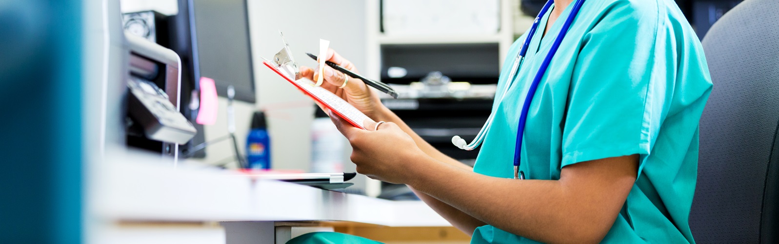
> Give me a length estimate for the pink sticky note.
0.087m
